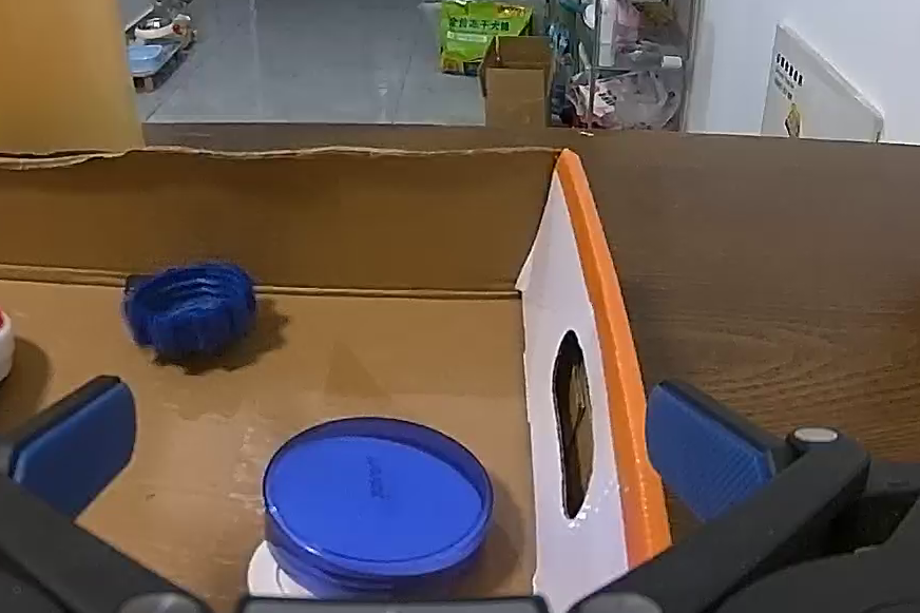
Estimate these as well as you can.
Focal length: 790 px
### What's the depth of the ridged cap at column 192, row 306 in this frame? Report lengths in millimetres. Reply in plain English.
The ridged cap at column 192, row 306 sits 295 mm from the camera.

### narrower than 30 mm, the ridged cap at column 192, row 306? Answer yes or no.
No

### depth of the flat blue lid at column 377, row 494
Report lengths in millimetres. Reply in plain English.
The photo places the flat blue lid at column 377, row 494 at a depth of 209 mm.

